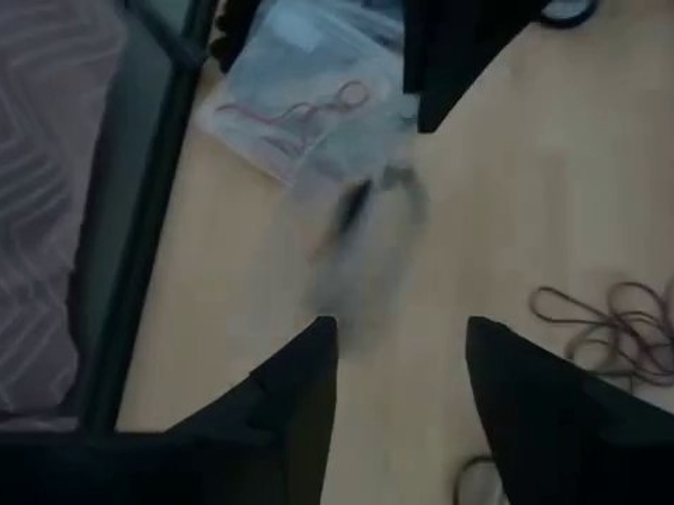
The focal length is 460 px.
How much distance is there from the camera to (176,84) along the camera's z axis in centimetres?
43.9

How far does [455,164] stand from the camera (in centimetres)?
37.9

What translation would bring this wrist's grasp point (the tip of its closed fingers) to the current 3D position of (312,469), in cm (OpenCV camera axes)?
(-2.1, 1.7, -3.1)

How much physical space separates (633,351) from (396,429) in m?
0.180

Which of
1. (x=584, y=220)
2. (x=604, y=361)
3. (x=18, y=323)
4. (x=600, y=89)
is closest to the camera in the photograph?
(x=604, y=361)

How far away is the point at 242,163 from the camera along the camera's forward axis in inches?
16.42

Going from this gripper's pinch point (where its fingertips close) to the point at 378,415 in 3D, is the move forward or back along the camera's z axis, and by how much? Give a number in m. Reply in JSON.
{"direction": "forward", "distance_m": 0.222}

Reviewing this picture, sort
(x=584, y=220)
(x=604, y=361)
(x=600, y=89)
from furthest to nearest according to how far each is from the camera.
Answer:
(x=600, y=89)
(x=584, y=220)
(x=604, y=361)

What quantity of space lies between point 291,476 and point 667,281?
361 mm

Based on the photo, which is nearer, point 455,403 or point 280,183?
point 455,403

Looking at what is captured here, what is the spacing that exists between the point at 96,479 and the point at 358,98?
402mm

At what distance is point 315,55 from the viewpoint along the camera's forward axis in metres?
0.411

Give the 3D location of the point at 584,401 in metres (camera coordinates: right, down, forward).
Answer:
(0.036, 0.022, 0.063)

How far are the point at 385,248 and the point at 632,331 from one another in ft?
0.632

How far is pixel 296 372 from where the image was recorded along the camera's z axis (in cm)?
7.5

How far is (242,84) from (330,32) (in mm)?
93

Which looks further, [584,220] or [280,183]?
[280,183]

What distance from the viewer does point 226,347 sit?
368 mm

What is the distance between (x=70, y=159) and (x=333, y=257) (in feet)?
3.213

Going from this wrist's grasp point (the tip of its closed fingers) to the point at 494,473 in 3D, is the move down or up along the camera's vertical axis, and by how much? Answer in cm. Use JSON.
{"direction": "down", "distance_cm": 13.3}

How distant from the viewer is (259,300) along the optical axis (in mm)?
374

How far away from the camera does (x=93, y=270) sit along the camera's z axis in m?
1.174

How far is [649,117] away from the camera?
36.1cm

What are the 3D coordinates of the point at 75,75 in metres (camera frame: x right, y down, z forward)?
(-0.602, -0.410, 1.079)

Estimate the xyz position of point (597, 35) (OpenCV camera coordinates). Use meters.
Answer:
(0.234, -0.195, 0.392)

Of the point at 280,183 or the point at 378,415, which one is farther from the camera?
the point at 280,183

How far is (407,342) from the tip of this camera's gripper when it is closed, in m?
0.242
